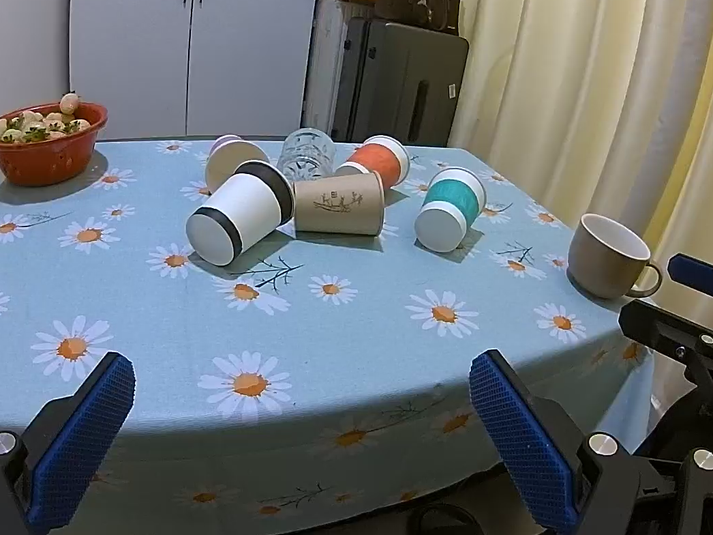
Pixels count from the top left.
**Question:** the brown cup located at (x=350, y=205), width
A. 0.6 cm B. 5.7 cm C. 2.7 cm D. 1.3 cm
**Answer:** B

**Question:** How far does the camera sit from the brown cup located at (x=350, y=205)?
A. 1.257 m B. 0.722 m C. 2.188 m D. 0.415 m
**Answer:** D

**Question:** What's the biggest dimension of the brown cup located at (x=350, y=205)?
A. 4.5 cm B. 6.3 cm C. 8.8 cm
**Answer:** C

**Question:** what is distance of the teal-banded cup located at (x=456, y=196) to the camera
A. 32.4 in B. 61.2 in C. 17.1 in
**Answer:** C

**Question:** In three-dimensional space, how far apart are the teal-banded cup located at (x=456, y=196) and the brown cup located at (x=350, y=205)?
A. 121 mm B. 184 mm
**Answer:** A

